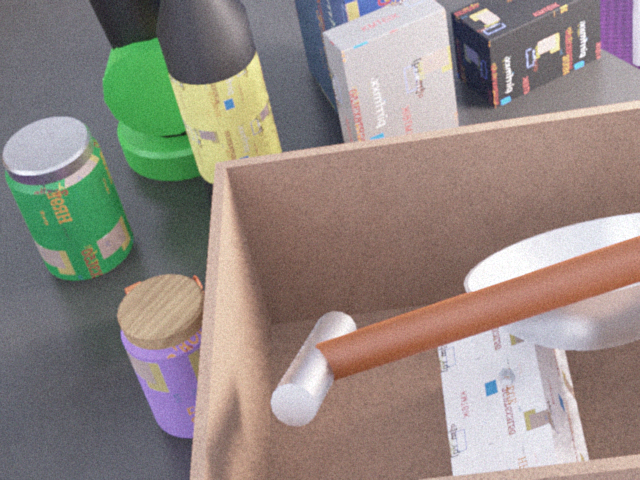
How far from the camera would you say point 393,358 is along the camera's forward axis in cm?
69.6

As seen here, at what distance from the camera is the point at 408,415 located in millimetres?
862

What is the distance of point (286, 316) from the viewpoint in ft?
3.10

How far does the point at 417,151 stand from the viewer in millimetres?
832

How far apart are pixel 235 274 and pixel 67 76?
1.794 feet

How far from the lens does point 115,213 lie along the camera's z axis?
1014mm

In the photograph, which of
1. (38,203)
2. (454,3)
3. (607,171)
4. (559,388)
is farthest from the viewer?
(454,3)

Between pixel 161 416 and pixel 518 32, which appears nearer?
pixel 161 416

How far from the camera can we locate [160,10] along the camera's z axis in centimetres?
94.2

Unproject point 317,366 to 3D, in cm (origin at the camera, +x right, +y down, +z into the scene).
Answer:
(-0.1, 7.4, 69.1)

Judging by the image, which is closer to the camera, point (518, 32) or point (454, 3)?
point (518, 32)

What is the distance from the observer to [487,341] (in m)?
0.79

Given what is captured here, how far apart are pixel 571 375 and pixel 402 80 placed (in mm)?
263

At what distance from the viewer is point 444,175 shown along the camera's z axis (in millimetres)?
848

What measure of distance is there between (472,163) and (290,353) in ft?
0.70

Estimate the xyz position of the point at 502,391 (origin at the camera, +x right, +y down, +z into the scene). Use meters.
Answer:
(0.117, 0.097, 0.756)

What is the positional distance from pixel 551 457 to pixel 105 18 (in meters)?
0.56

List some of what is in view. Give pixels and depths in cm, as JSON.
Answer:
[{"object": "jar", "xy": [67, 198], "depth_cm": 96.7}, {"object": "box", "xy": [522, 44], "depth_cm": 108.1}]
